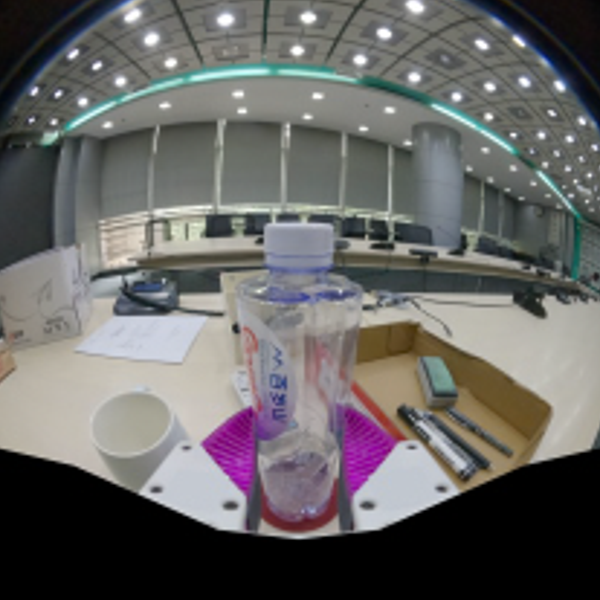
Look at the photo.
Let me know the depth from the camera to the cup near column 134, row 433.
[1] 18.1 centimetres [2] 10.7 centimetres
[1] 18.1 centimetres
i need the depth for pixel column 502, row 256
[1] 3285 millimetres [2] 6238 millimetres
[1] 3285 millimetres
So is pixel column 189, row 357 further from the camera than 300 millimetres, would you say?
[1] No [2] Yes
[2] Yes
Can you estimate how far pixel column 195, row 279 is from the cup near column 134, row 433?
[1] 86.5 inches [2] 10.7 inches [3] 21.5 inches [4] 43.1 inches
[1] 86.5 inches
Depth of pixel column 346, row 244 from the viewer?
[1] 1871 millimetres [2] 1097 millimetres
[1] 1871 millimetres
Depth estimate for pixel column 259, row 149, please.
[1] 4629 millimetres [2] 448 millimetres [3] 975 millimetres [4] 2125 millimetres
[1] 4629 millimetres
